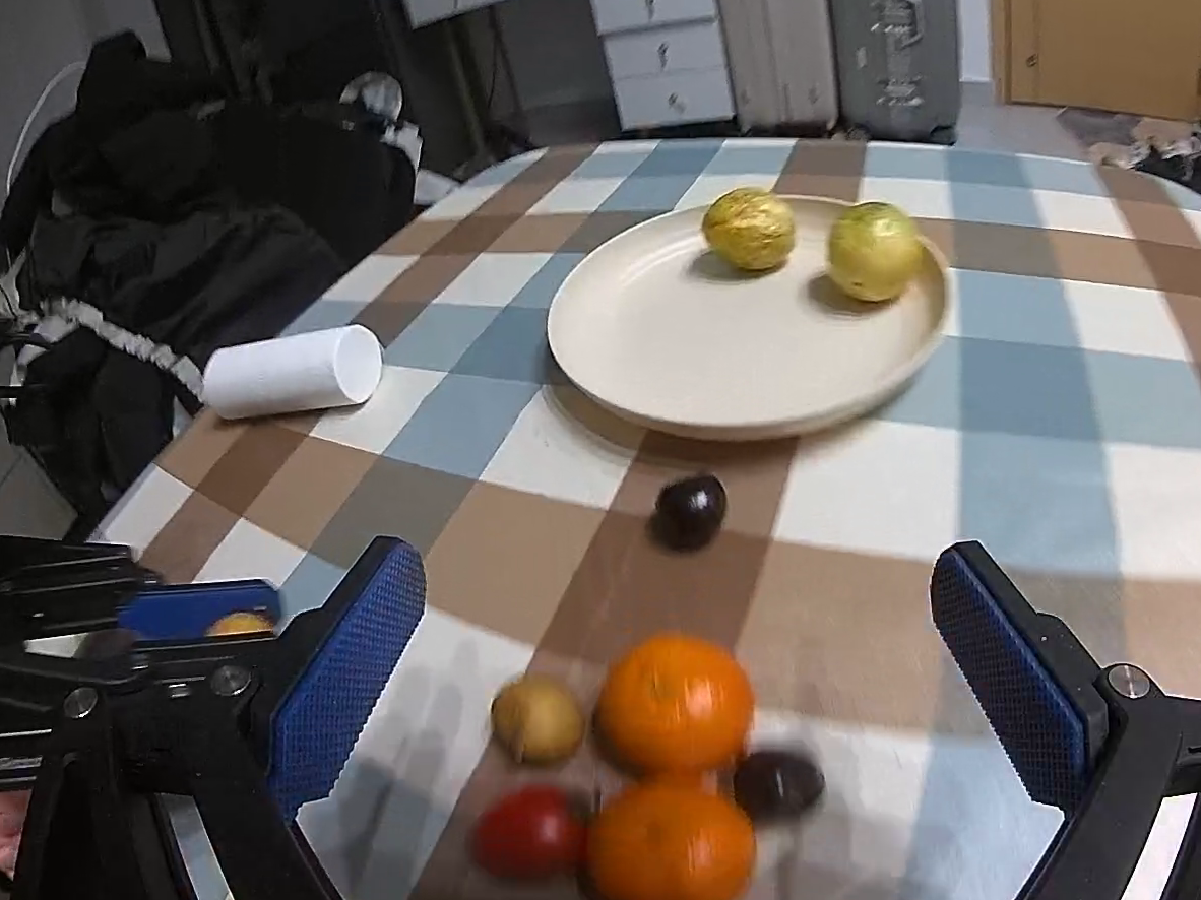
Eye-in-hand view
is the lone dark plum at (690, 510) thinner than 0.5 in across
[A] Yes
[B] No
B

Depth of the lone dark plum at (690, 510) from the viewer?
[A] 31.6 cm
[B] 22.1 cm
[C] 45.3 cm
B

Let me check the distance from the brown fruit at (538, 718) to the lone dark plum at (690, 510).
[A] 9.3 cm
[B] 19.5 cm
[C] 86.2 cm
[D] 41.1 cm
A

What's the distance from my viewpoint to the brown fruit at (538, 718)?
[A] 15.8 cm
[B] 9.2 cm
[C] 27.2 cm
A

